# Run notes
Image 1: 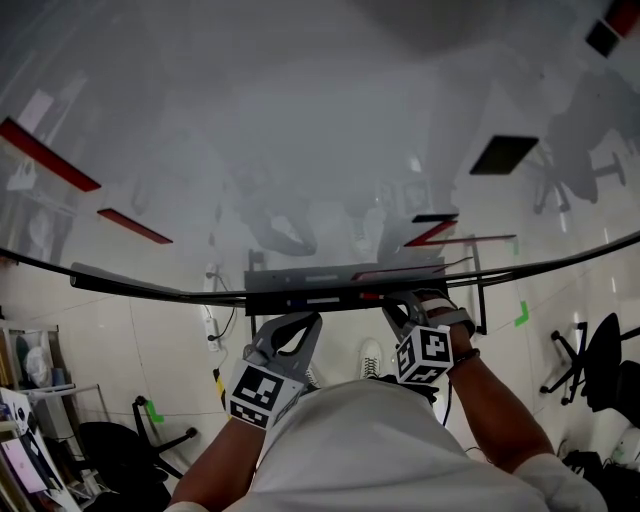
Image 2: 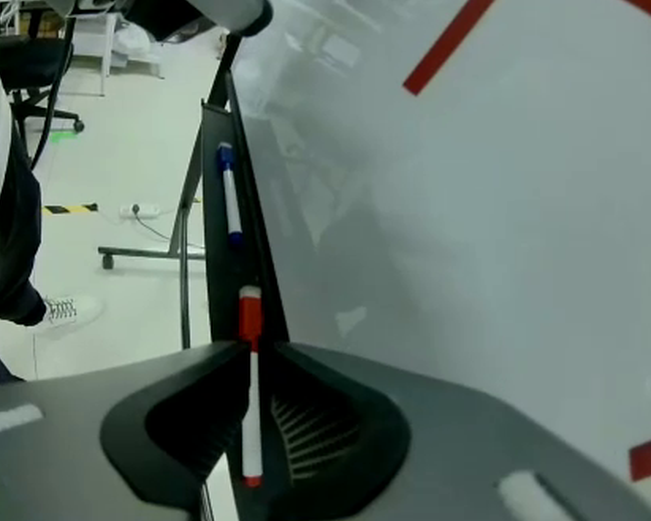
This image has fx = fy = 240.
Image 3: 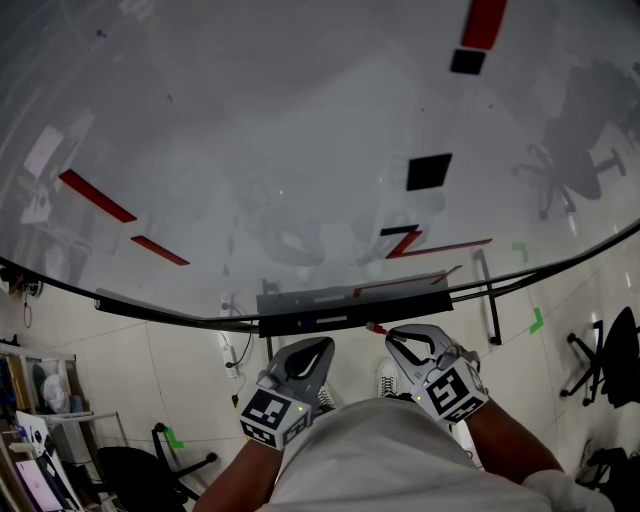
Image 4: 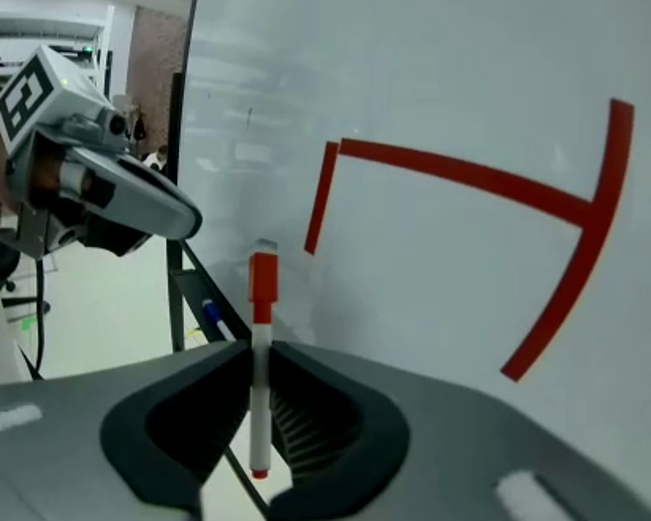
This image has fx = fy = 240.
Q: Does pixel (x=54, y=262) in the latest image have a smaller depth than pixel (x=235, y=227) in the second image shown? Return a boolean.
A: False
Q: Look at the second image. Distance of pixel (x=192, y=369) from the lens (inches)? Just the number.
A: 2.8
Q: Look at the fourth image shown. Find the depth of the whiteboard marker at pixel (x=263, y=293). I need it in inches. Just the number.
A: 4.7
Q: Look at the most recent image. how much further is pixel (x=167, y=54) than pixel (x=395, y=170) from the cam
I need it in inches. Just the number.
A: 88.4
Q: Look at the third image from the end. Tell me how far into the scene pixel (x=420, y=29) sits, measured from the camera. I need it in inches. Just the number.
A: 3.0
